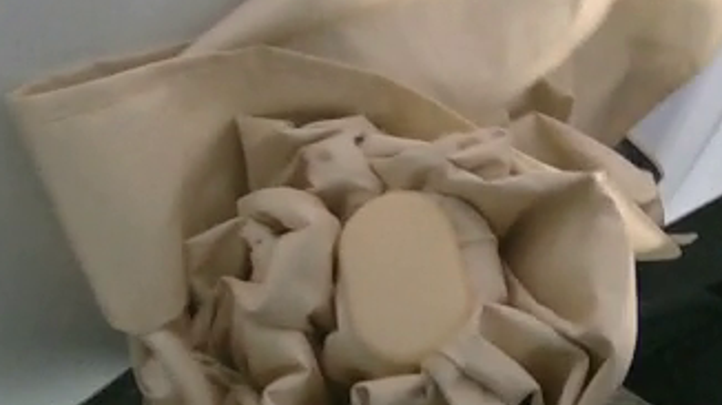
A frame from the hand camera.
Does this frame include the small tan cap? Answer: Yep.
